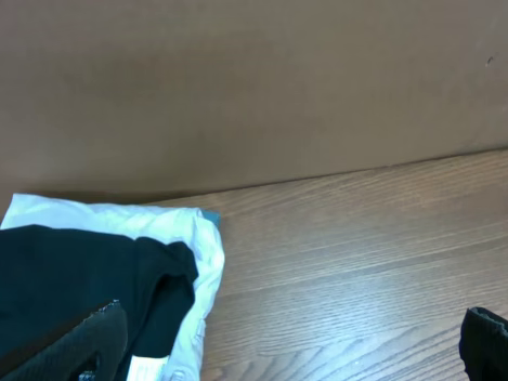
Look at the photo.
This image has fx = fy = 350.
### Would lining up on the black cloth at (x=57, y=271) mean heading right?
No

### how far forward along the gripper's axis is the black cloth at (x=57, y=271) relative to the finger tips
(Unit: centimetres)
20.1

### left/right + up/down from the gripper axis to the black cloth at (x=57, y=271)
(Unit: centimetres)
23.1 left, then 14.3 down

